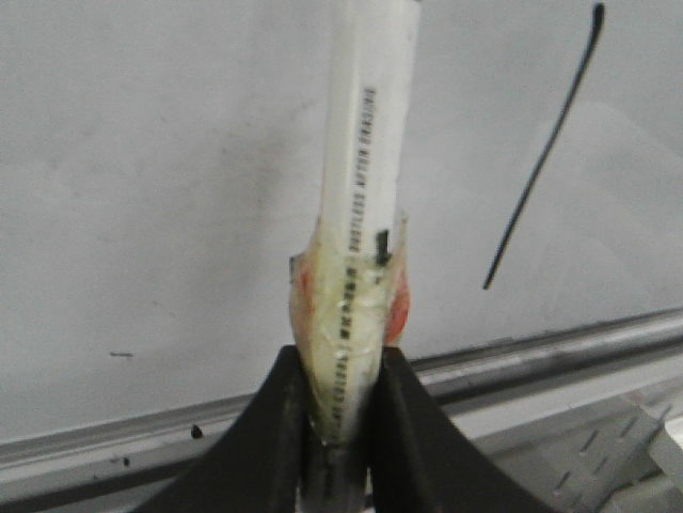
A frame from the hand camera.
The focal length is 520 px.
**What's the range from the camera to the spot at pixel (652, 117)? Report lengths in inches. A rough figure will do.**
7 inches

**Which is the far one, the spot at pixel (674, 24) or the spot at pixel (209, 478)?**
the spot at pixel (674, 24)

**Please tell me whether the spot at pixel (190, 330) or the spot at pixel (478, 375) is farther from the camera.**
the spot at pixel (478, 375)

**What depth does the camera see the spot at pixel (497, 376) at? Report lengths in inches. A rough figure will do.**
9 inches

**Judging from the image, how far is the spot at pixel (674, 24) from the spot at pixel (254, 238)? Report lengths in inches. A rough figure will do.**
6 inches

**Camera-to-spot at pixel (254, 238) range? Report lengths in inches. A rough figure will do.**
6 inches

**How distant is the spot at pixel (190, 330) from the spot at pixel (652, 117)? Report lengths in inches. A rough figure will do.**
7 inches

